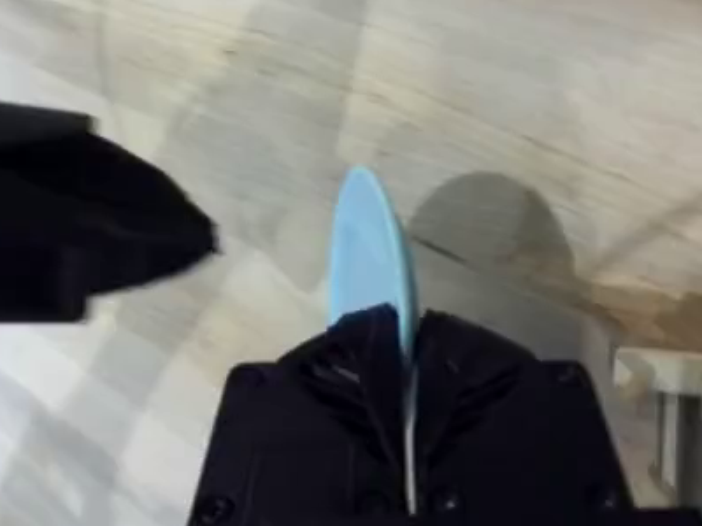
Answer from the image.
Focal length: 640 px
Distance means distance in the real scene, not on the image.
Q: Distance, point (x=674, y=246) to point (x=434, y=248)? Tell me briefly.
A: Estimated: 11.2 cm.
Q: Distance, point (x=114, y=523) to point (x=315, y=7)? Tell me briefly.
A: Estimated: 36.4 cm.
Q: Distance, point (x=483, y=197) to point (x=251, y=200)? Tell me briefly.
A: Estimated: 14.2 cm.
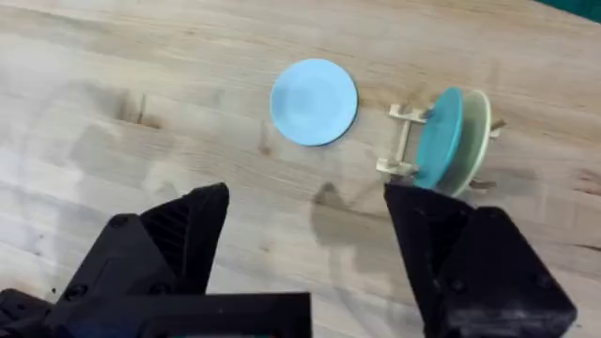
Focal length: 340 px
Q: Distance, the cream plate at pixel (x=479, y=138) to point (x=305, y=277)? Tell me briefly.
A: Estimated: 26.3 cm.
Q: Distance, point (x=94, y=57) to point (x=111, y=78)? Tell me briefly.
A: Estimated: 4.7 cm.
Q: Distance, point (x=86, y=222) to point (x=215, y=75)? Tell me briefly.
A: Estimated: 28.8 cm.
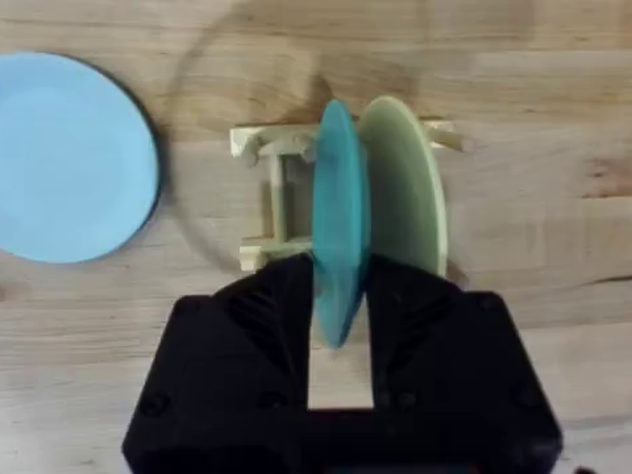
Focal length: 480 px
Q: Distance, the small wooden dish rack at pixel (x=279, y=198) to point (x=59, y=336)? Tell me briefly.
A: Estimated: 16.3 cm.
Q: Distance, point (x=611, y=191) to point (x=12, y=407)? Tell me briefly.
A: Estimated: 41.0 cm.
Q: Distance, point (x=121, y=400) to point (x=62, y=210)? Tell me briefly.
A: Estimated: 13.1 cm.
